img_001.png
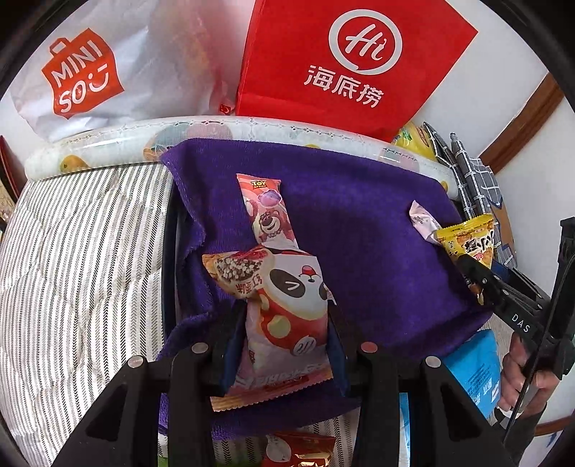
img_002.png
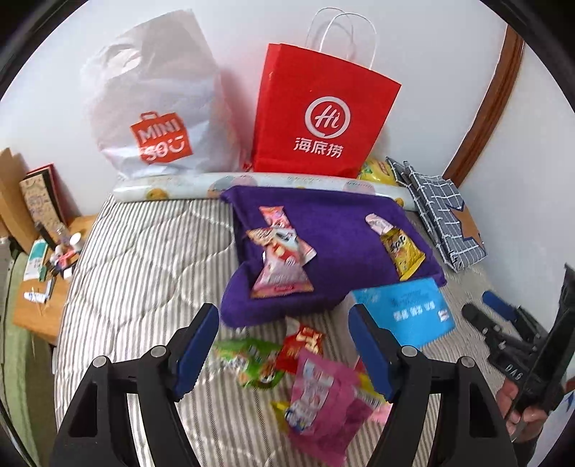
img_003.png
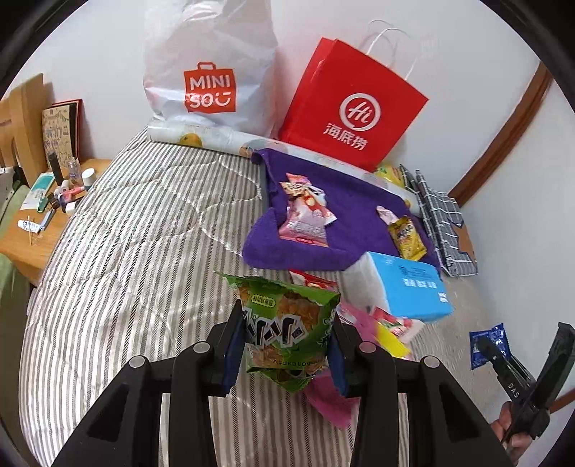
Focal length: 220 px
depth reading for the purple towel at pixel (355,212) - 0.39 meters
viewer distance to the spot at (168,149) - 0.31 meters
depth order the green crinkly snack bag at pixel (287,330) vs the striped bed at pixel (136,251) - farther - The striped bed
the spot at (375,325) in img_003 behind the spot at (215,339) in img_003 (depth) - 0.10 meters
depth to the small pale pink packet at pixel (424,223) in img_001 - 0.22 meters
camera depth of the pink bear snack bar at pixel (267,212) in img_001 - 0.16 meters
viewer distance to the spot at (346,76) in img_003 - 0.30 meters
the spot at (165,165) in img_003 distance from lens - 0.29 meters
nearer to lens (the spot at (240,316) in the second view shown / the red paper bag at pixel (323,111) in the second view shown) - The spot at (240,316) in the second view shown
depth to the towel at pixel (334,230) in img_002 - 0.36 meters
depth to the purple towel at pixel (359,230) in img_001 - 0.20 meters
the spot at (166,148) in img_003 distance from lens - 0.31 meters
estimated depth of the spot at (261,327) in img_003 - 0.09 meters
